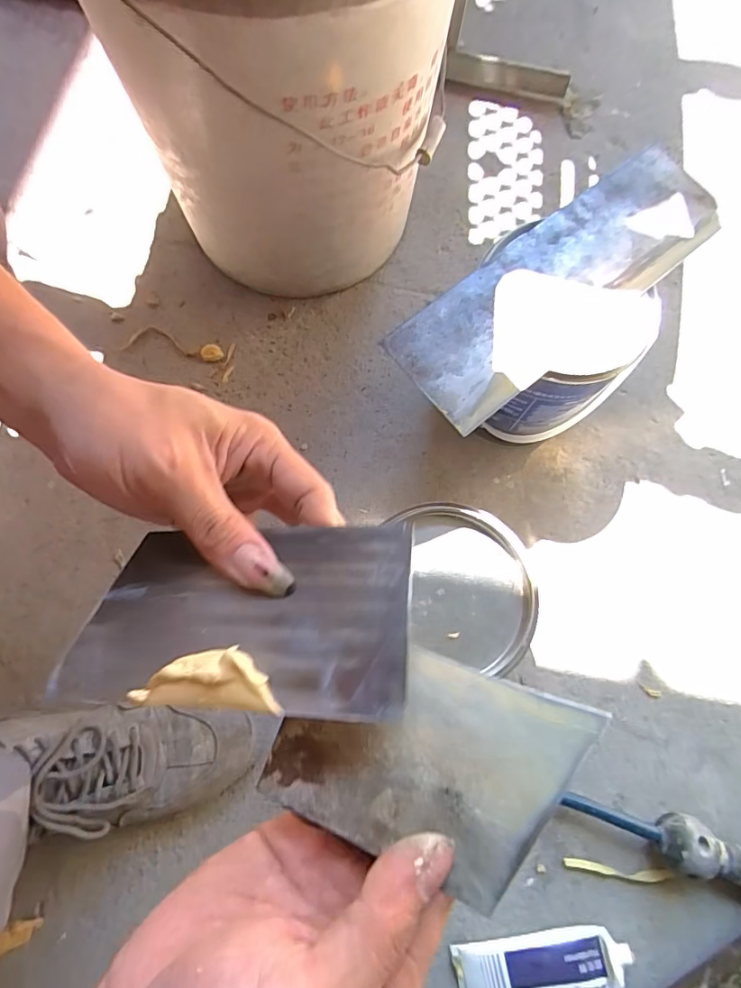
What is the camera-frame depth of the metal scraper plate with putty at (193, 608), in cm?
20.0
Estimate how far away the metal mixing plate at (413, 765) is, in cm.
19.2
